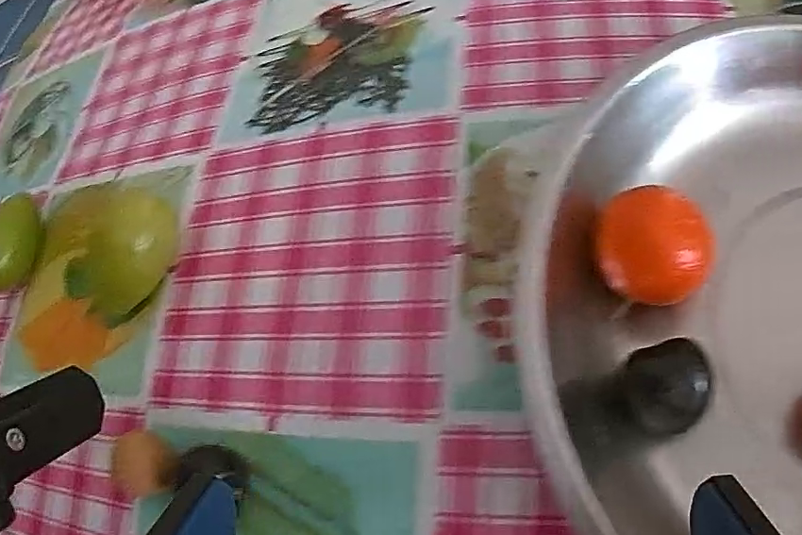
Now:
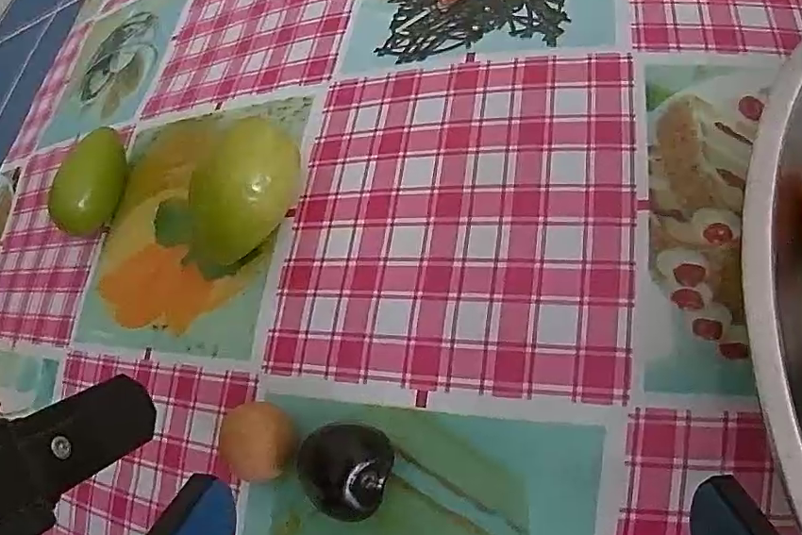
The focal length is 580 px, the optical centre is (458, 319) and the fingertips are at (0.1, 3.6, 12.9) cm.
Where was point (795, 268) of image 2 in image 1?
[587, 295]
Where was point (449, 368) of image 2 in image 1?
[295, 397]
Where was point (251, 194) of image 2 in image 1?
[138, 253]
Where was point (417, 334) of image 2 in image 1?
[270, 370]
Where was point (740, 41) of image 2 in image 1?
[559, 94]
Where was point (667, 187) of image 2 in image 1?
[480, 232]
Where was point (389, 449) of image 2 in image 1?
[245, 468]
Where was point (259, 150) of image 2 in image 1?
[145, 214]
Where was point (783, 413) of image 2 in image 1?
[546, 426]
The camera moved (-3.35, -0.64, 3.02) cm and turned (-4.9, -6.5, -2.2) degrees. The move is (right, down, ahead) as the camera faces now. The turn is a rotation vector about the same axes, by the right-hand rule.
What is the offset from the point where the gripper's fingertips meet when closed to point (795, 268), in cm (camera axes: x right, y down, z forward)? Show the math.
Match in image 1: (587, 295)
Lens distortion: too large to triangulate
Depth ~ 13.6 cm
Right of the camera ~ 9.0 cm
Down from the camera ~ -1.4 cm
From the fingertips = (right, down, depth) - fingertips = (9.0, -1.4, 13.6) - (0.1, 3.6, 12.9) = (8.9, -5.0, 0.7) cm
If I closed now, would that point be between the fingertips? no
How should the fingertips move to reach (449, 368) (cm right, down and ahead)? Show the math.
Match in image 1: (295, 397)
Lens distortion: too large to triangulate
Depth ~ 17.6 cm
Right of the camera = (x - centre x) * depth / focal length = (449 - 458) * 17.6 / 580 = -0.3 cm
Down from the camera = (y - centre y) * depth / focal length = (368 - 319) * 17.6 / 580 = 1.5 cm
From the fingertips = (right, down, depth) - fingertips = (-0.3, 1.5, 17.6) - (0.1, 3.6, 12.9) = (-0.4, -2.1, 4.7) cm
If I closed now, would that point be between the fingertips? no
